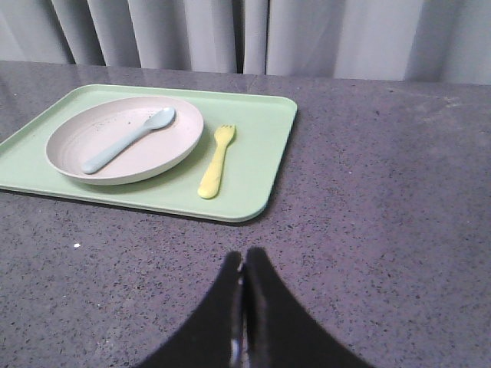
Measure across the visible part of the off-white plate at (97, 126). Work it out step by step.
True size ~ 19.2 cm
Edge pixels: (48, 160), (202, 121)
Apparent size = sqrt((202 - 48)**2 + (160 - 121)**2) = 159 px
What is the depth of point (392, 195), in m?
0.406
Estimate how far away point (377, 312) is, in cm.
30.1
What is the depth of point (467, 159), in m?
0.447
